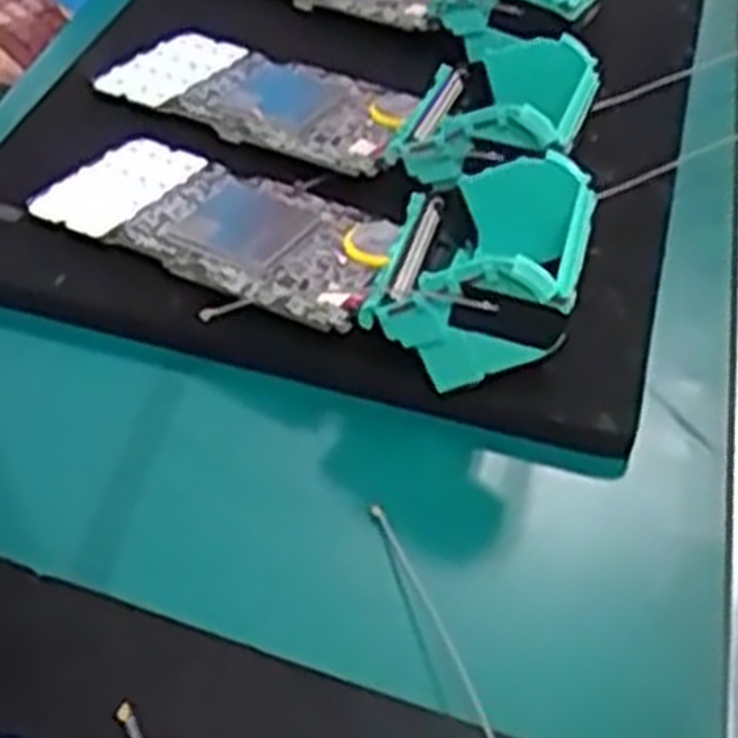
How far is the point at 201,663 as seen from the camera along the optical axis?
302 millimetres

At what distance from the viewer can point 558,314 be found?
35.3cm

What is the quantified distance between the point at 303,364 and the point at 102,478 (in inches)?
2.83

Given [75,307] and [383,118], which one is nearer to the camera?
[75,307]

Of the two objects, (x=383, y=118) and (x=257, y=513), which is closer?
(x=257, y=513)

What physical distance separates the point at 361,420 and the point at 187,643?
4.09 inches

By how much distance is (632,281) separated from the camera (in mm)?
438

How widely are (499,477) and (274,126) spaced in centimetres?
17.1

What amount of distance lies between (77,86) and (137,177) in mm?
77

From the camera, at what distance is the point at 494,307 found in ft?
1.172

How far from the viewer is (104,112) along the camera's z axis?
1.595 ft

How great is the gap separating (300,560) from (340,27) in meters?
0.278

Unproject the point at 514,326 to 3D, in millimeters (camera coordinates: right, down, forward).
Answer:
(42, -12, 360)

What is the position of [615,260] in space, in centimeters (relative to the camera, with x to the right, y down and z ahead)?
(8.8, -3.9, 44.8)

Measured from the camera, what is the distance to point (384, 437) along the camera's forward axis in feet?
1.257

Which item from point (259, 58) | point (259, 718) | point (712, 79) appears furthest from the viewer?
point (712, 79)

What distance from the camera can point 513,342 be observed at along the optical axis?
363mm

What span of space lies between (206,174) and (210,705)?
0.224 metres

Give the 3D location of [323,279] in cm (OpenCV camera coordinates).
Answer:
(-1.5, -2.9, 40.3)

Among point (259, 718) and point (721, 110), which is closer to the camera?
point (259, 718)

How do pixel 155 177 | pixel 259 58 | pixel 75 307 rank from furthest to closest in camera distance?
pixel 259 58
pixel 155 177
pixel 75 307

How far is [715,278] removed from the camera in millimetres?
476

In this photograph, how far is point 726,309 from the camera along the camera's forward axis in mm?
461
